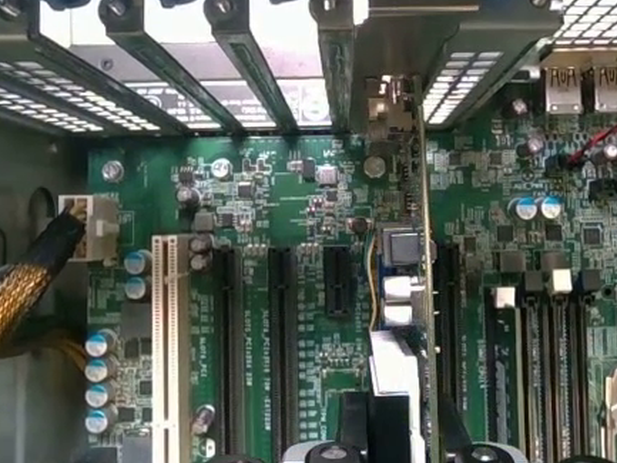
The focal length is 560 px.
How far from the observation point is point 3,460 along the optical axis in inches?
7.27

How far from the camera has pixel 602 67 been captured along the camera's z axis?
190 millimetres

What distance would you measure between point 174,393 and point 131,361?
0.079 feet

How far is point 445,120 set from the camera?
0.193 meters

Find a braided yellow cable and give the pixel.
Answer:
(22, 297)

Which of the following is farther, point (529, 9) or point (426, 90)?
point (426, 90)

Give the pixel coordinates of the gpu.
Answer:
[401, 282]

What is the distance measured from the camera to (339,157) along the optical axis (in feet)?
0.706

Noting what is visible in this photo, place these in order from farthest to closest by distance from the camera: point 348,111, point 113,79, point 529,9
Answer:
point 348,111
point 113,79
point 529,9

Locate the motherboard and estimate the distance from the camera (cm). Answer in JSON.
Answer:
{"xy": [268, 187], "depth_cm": 21.7}

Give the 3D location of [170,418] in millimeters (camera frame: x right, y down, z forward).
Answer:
(-49, 66, 206)

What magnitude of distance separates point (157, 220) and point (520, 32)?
0.510ft

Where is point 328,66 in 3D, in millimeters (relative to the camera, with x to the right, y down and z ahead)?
(5, -39, 131)

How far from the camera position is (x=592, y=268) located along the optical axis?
0.680 ft

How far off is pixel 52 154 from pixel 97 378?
3.28 inches

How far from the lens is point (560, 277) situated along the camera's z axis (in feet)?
0.625

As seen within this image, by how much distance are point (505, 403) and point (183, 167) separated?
152 mm

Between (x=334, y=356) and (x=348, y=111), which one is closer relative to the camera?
(x=348, y=111)

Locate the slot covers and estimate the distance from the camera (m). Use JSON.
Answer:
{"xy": [241, 46], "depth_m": 0.118}

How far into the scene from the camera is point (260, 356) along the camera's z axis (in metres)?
0.217

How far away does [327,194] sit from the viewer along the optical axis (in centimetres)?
21.5
